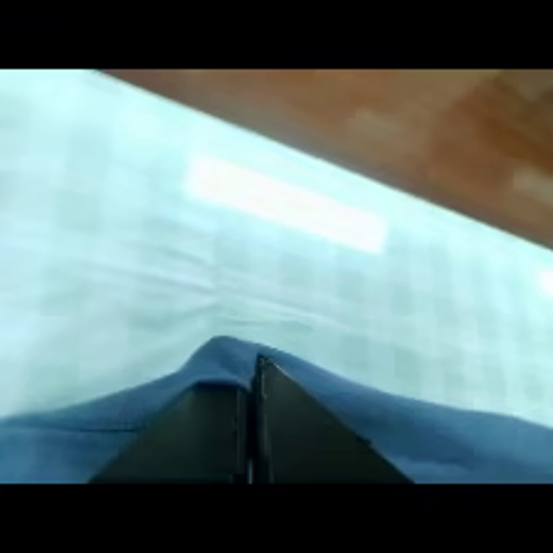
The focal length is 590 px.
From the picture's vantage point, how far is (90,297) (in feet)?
1.594

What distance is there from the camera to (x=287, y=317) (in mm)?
589

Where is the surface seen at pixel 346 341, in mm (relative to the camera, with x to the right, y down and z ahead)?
(93, 58, 619)

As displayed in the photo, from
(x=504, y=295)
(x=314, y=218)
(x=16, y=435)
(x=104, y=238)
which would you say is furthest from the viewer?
(x=504, y=295)

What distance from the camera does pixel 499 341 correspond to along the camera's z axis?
760 mm

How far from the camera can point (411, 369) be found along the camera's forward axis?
659 millimetres

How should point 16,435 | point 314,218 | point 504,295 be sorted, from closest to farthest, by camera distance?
1. point 16,435
2. point 314,218
3. point 504,295

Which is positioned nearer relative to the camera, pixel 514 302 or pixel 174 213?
pixel 174 213

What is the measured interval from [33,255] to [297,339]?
10.14 inches

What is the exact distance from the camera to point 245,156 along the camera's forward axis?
0.627m

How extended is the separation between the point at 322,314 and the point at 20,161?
0.319 m

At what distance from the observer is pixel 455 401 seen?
0.682 m

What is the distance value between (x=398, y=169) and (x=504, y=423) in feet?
1.072

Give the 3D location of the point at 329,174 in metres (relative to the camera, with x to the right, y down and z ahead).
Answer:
(0.084, -0.130, 0.689)

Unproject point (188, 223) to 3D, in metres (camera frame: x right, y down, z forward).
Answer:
(-0.065, -0.059, 0.562)

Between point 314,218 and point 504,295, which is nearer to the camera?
point 314,218

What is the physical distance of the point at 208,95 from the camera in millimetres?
598

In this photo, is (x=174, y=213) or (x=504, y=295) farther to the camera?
(x=504, y=295)

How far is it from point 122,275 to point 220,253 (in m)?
0.105

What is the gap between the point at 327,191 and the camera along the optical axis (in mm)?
678

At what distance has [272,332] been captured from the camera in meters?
0.573

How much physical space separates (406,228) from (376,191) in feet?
0.194

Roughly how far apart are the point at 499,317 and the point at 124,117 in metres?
0.532
